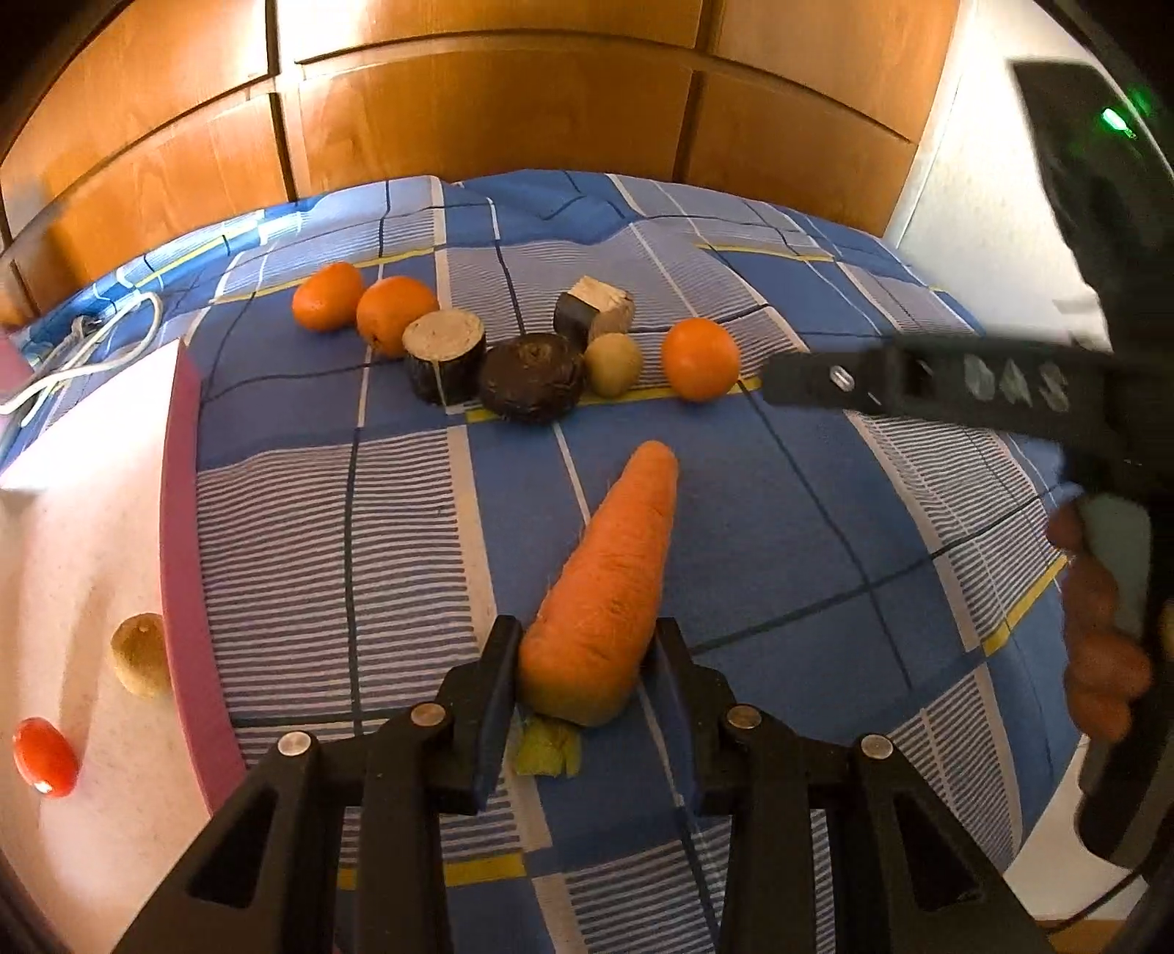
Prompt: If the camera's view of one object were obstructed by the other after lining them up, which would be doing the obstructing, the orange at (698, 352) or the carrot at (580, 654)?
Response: the carrot

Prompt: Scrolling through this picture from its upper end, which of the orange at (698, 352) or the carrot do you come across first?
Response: the orange

